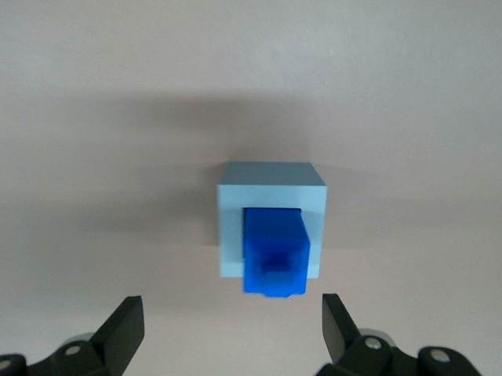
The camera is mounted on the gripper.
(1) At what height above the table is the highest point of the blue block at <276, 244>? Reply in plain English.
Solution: It reaches 13.8 cm.
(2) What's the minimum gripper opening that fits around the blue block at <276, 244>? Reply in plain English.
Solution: Roughly 4.5 cm.
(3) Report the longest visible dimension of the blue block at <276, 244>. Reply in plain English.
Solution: 7.1 cm, roughly.
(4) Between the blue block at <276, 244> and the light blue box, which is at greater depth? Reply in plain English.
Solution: The light blue box, it's more distant.
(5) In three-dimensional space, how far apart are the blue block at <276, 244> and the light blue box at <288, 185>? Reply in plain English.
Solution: Roughly 6.1 cm in a straight line.
